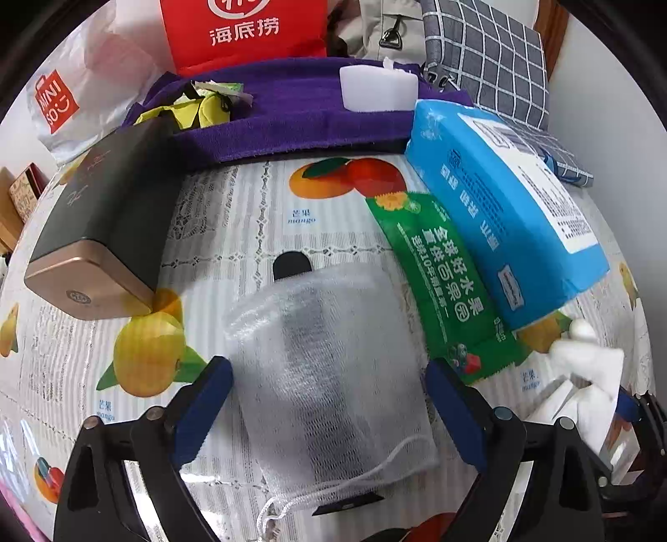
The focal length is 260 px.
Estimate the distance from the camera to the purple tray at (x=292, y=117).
approx. 15 cm
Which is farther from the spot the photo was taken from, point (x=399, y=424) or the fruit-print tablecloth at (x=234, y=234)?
the fruit-print tablecloth at (x=234, y=234)
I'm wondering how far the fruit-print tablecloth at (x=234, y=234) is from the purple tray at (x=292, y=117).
approx. 9 cm
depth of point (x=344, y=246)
approx. 15 cm
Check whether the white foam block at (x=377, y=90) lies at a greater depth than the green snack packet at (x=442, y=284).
yes
